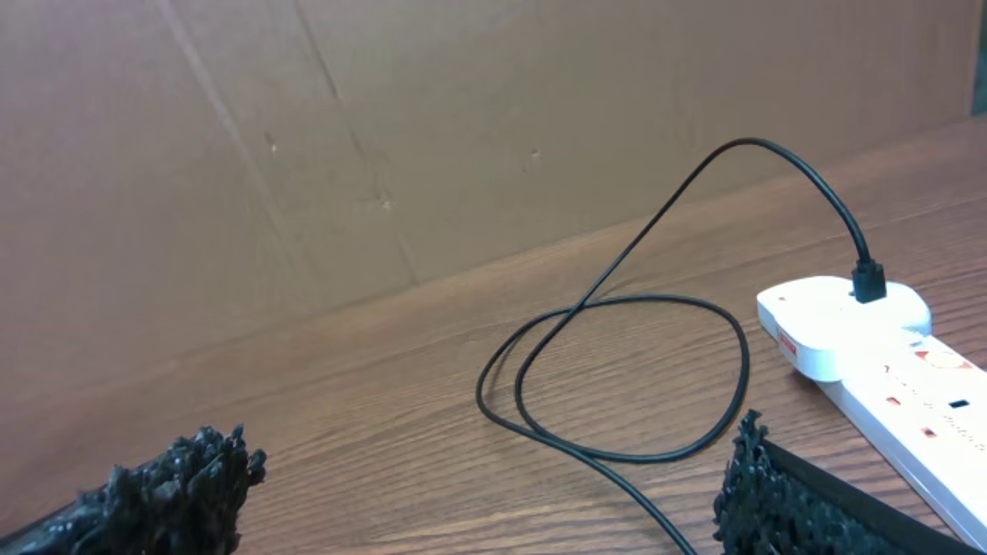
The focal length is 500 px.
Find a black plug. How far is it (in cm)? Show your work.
Position in the image: (869, 275)
Opposite edges: (866, 263), (871, 299)
Size in pixels = sqrt((871 - 866)**2 + (299 - 263)**2) = 36 px
Physical size ~ 2.0 cm
Depth = focal length * physical size / size in pixels = 500 * 2.0 / 36 = 27.8 cm
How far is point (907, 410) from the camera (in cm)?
24.5
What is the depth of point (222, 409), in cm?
54.5
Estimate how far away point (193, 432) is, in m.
0.52
